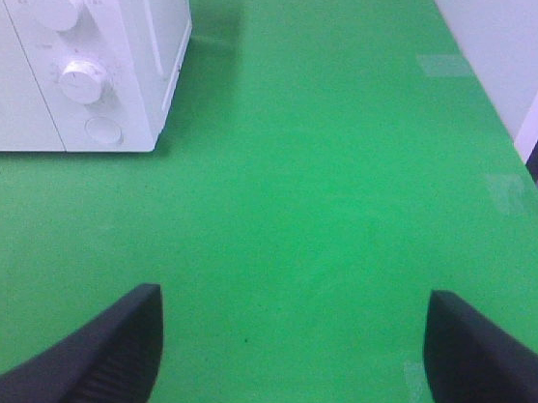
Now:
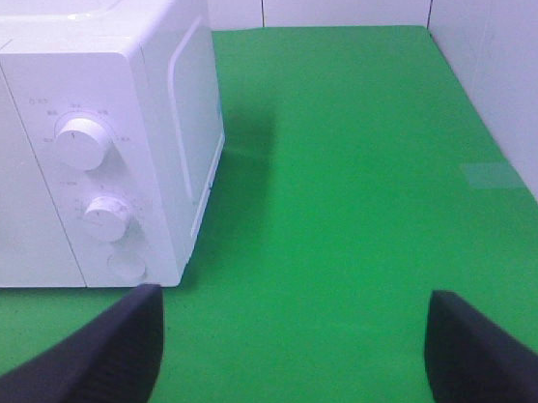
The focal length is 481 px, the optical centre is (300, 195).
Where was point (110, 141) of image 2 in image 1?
[83, 4]
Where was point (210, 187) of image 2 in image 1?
[179, 70]
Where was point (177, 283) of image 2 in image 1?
[152, 149]
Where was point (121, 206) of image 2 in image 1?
[95, 70]
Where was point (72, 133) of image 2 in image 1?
out of view
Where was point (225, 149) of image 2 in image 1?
[193, 36]
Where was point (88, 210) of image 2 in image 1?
[64, 72]
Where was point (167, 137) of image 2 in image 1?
[136, 5]
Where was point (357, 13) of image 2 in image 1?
out of view
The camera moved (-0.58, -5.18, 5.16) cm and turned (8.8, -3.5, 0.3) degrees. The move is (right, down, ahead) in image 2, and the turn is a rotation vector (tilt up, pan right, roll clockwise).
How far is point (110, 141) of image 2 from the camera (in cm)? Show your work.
Same point in image 1: (83, 4)
Lens distortion: small
Corrected for the turn = (83, 4) rotated by (-8.8, 3.5, -0.3) degrees = (126, 90)
Shift in y = 90 - 141 = -51 px
Pixels from centre = 90 - 195 = -105 px
Depth = (focal length * move down - pixels from centre * move ahead) / shift = (481 * (-5.18) - (-105) * 5.16) / (-51) = (-2491.58 - (-541.8)) / (-51) = -1949.78 / (-51) = 38.2 cm
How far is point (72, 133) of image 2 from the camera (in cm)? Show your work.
Same point in image 1: out of view, so can't triangulate
Depth by eye ~ 35.5 cm
